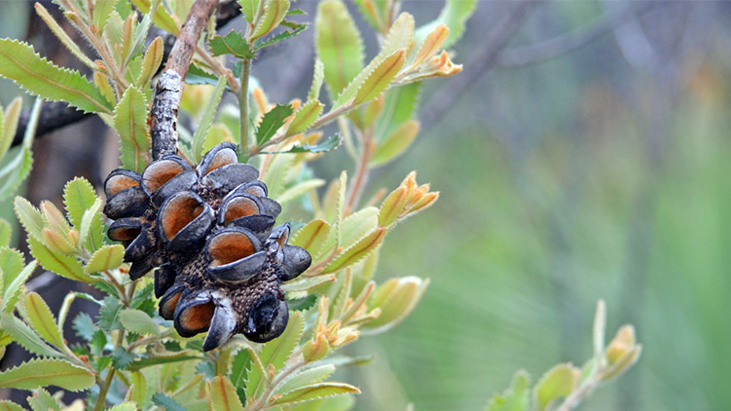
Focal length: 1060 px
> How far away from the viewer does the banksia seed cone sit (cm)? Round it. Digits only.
43
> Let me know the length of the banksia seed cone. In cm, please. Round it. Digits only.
9
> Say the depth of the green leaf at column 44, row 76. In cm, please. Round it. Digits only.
48
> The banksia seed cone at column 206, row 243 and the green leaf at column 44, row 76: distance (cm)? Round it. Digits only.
12
